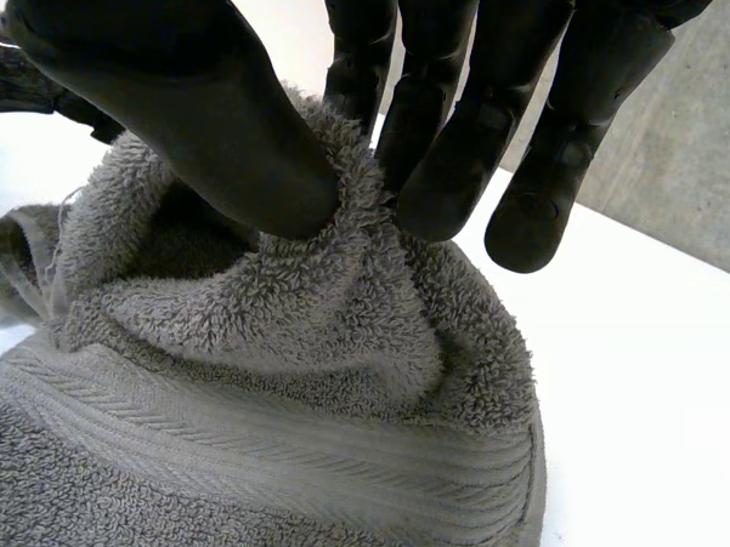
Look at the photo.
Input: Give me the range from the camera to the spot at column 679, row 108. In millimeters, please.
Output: 578 mm.
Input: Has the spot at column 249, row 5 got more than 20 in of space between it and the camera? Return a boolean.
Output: True
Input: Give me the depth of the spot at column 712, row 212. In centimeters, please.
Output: 58 cm.
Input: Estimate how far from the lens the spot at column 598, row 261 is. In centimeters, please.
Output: 55 cm.
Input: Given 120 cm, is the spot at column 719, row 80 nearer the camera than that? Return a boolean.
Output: True
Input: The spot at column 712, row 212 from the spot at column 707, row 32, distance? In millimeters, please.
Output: 210 mm.
